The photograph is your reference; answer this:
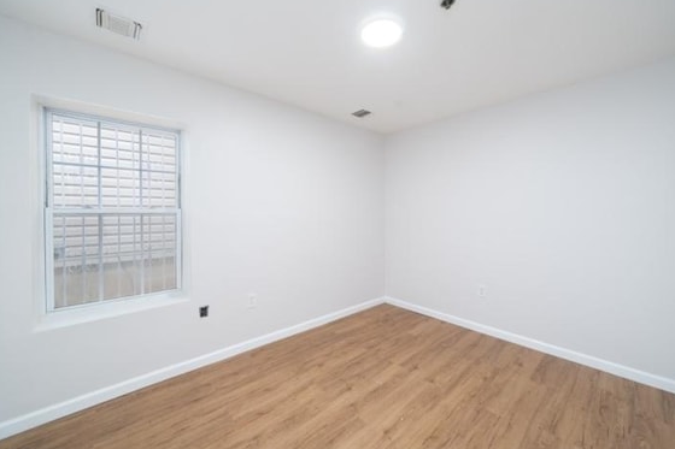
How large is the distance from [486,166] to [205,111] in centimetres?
288

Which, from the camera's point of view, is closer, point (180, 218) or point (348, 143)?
point (180, 218)

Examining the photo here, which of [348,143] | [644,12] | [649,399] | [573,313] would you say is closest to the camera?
[644,12]

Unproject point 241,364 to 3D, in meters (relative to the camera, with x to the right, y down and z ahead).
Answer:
(-0.84, 1.23, 2.58)

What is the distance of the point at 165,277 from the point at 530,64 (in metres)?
3.48

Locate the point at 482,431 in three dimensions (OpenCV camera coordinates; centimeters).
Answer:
(90, 128, 179)

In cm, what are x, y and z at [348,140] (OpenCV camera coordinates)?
(15, -111, 366)

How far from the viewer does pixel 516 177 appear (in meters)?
2.85

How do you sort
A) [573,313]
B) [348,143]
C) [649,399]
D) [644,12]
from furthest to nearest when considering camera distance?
[348,143]
[573,313]
[649,399]
[644,12]

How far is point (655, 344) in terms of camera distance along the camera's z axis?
217cm

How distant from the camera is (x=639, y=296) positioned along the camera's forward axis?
222 cm

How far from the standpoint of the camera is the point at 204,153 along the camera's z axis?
2.50m

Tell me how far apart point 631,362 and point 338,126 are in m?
3.56

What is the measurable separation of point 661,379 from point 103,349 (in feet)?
13.6

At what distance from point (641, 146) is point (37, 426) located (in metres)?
4.68

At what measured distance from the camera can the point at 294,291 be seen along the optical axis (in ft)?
10.4

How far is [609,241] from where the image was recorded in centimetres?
233

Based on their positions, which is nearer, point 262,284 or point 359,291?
point 262,284

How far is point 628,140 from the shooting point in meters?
2.22

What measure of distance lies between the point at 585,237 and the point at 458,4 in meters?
2.22

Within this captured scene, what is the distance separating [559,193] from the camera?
257 centimetres

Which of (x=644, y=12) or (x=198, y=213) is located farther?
(x=198, y=213)

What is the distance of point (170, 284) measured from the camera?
2.53m
